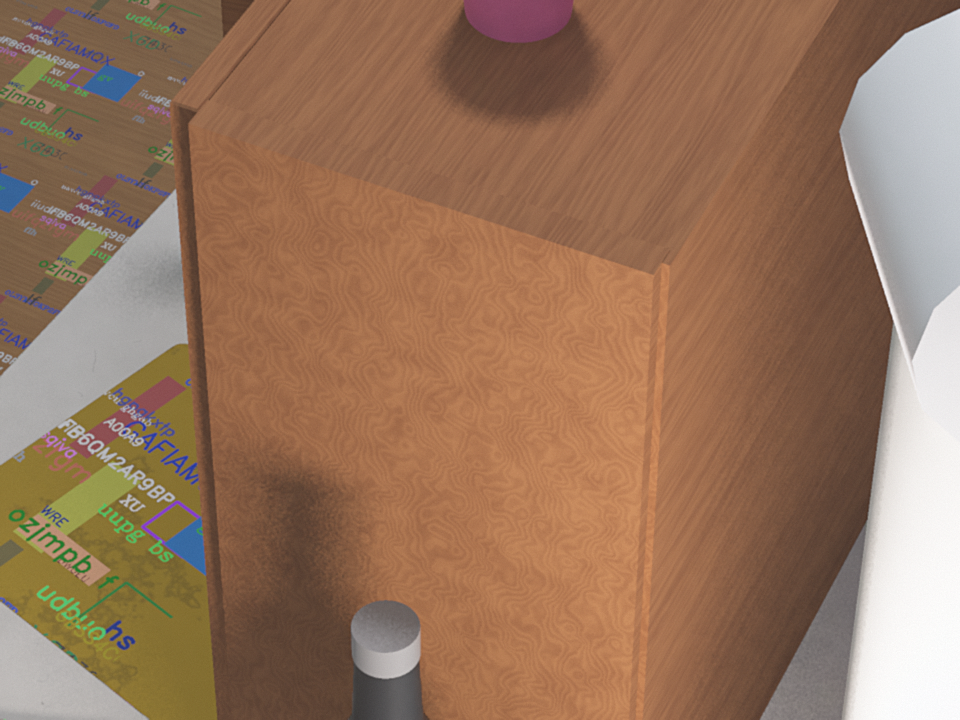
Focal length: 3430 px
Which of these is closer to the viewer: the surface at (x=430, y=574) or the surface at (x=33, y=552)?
surface at (x=430, y=574)
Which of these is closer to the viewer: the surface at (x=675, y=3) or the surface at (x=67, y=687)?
surface at (x=675, y=3)
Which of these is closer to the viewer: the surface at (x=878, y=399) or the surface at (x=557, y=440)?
surface at (x=557, y=440)
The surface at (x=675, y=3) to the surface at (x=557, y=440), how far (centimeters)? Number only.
20
